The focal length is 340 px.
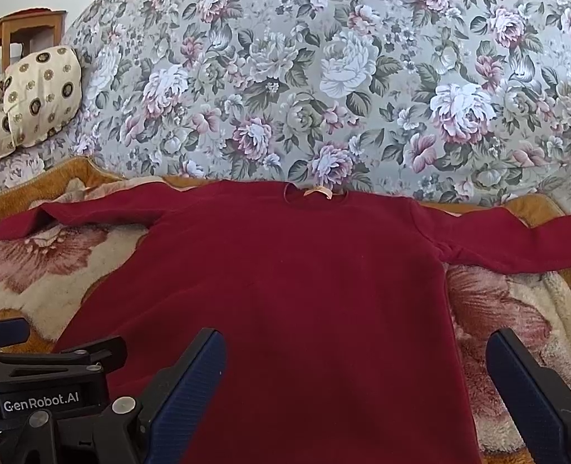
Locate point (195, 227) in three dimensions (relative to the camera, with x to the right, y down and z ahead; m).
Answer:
(-0.115, -0.006, 0.428)

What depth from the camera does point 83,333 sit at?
269 millimetres

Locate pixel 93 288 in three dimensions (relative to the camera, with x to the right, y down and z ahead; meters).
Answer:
(-0.217, 0.060, 0.337)

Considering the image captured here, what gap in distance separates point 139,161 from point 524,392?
75.5cm

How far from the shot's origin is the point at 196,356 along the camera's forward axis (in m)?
0.099

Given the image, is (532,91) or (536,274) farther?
(532,91)

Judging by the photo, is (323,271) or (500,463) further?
(323,271)

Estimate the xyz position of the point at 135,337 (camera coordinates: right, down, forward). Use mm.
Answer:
(-128, 85, 259)

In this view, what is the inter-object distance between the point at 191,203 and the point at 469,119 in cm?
47.9

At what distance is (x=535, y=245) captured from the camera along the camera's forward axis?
13.83 inches

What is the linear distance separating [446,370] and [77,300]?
35.8 centimetres

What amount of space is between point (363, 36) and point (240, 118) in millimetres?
275

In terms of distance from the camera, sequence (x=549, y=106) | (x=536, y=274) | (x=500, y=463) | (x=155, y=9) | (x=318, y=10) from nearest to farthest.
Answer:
(x=500, y=463) < (x=536, y=274) < (x=549, y=106) < (x=318, y=10) < (x=155, y=9)

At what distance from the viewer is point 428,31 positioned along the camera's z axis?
51.7 cm

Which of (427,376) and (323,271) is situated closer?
(427,376)

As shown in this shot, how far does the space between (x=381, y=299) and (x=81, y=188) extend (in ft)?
2.300

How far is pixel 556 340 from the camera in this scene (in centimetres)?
22.5

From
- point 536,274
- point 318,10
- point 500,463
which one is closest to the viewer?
point 500,463

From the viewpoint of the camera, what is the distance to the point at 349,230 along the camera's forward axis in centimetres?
41.8

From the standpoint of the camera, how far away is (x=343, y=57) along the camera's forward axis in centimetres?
57.1

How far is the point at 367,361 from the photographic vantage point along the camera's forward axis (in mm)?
234

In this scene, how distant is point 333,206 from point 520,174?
0.336 m

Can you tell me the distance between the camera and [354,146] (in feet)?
1.867
